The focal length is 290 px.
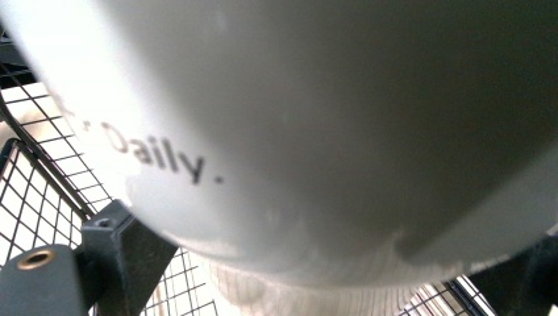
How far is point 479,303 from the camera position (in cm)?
17.4

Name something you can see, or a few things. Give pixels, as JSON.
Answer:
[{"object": "tumbler", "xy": [316, 132]}]

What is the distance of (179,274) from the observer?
0.193 meters

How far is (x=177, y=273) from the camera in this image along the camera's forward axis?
0.194 meters
